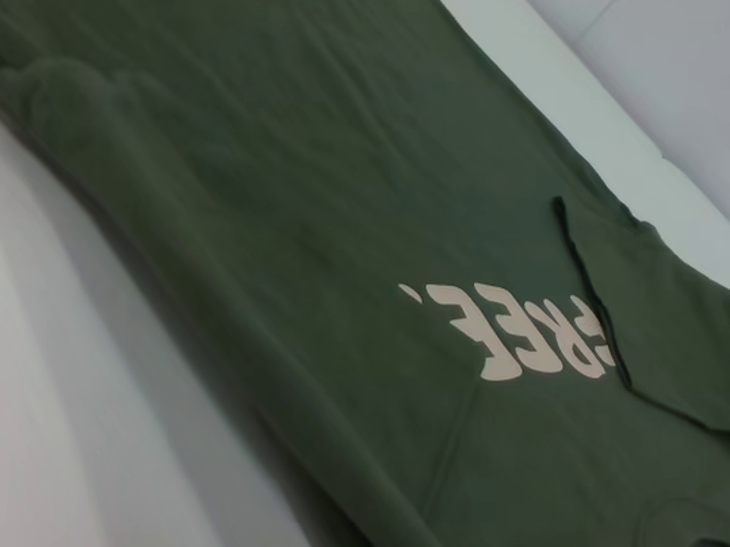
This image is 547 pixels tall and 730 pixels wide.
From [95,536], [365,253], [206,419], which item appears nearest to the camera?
[95,536]

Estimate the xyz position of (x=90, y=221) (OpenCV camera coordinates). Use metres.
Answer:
(-0.086, -0.016, 0.257)

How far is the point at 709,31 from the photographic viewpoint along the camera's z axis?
3.101 ft

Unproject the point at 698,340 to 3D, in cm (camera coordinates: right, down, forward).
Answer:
(20.8, 4.2, 52.9)

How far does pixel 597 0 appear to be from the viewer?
3.386ft

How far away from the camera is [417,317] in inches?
13.57

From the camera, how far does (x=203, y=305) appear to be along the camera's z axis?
24.0 cm

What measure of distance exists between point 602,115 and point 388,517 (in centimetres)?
73.3

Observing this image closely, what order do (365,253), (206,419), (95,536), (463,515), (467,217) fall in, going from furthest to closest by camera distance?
(467,217)
(365,253)
(463,515)
(206,419)
(95,536)

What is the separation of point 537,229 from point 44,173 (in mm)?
326

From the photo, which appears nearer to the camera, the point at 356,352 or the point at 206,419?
the point at 206,419

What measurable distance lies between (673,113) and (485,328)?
693mm

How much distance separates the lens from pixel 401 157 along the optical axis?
1.497ft

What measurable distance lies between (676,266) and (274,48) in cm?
31.5

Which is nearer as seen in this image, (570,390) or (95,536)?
(95,536)

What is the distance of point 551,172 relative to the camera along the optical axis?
609 mm

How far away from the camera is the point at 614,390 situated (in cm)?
41.8

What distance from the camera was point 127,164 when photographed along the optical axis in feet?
0.856

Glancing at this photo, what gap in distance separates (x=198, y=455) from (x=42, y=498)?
0.045m

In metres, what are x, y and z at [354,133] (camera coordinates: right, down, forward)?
(-0.006, -0.074, 0.439)

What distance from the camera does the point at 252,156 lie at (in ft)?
1.153

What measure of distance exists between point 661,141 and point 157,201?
83.6cm
